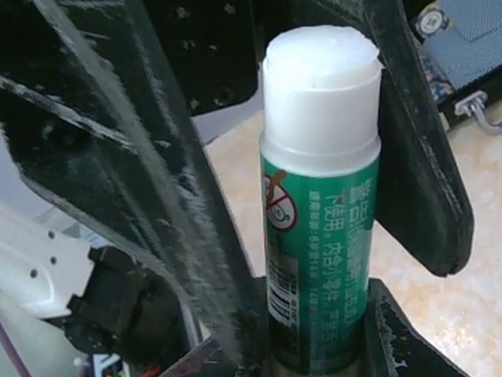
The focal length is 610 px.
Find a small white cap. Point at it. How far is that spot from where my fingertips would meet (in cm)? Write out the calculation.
Where the fingertips would meet: pixel (324, 291), depth ≈ 14.9 cm
Small white cap: pixel (321, 68), depth ≈ 8.5 cm
Ahead = object depth − fingertip depth = 8.5 − 14.9 = -6.4 cm
Right of the fingertips ≈ 0.1 cm
Down from the fingertips ≈ -4.0 cm
Straight-line distance = √(ahead² + right² + down²) = √((-6.4)² + 0.1² + (-4.0)²) = 7.5 cm
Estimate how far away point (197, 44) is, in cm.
14.2
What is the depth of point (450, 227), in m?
0.097
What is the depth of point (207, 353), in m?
0.098
